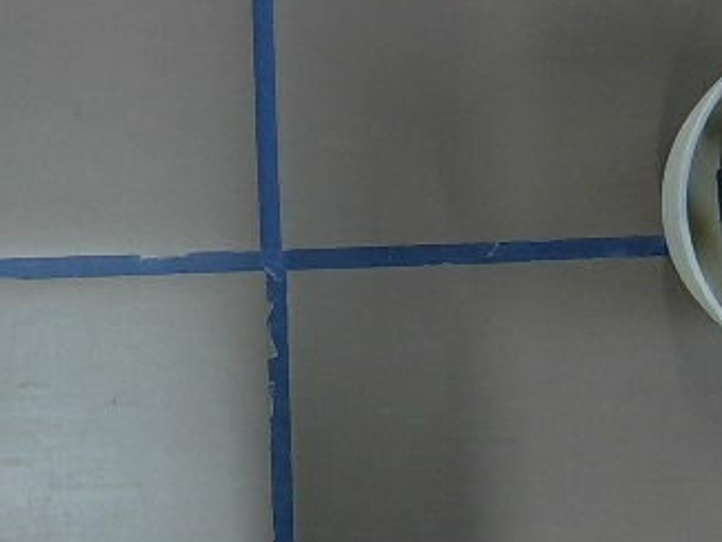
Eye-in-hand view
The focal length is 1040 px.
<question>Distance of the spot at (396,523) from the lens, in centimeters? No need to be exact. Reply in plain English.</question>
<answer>51 cm, roughly.</answer>
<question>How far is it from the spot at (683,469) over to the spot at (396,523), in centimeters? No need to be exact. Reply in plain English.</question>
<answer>About 14 cm apart.</answer>
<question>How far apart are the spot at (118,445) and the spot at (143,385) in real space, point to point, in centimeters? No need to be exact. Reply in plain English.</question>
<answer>Best guess: 3 cm.</answer>
